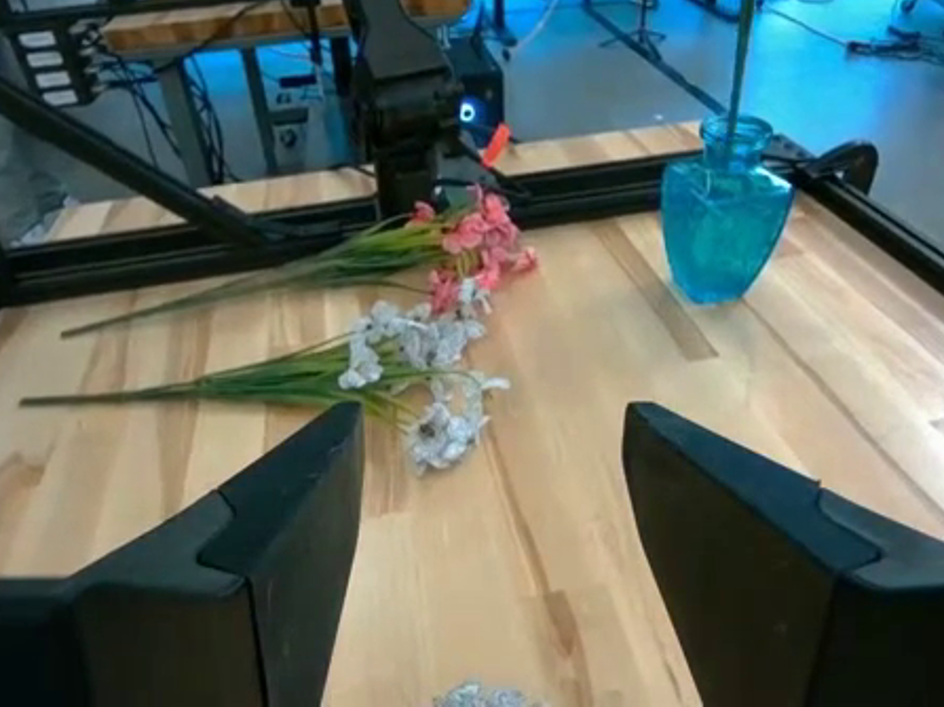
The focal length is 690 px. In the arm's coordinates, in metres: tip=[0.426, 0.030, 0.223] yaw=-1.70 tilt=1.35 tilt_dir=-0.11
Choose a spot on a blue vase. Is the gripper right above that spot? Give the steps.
Blue vase: pixel (725, 199)
Where the gripper would land: below the picture
Gap right in the picture ~ 0.164 m
Gap up in the picture ~ 0.344 m
Picture right, in the arm's axes = (cos(yaw), sin(yaw)) = (cos(-1.70), sin(-1.70)) = (-0.129, -0.992)
Picture up, in the arm's axes = (-sin(yaw), cos(yaw)) = (0.992, -0.129)
Move = gap right * picture right + gap up * picture up = 0.164 * (-0.129, -0.992) + 0.344 * (0.992, -0.129) = (0.320, -0.207) m
Goal = tip + move = (0.426, 0.030) + (0.320, -0.207) = (0.746, -0.177) m
Distance to move = sqrt(0.320**2 + (-0.207)**2) = 0.381 m
Lined up (within 0.02 m)? 0.381 >= 0.02, so no
